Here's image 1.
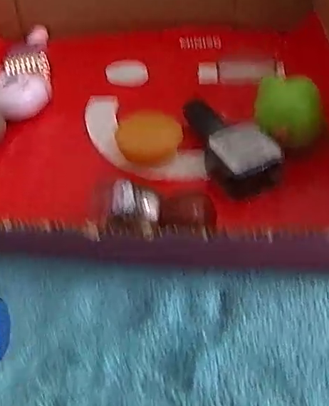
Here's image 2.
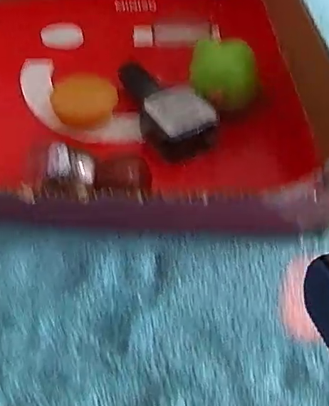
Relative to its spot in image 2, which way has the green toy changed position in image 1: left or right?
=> Right
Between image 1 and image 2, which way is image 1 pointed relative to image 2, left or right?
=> Left
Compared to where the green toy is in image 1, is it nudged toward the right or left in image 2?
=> Left
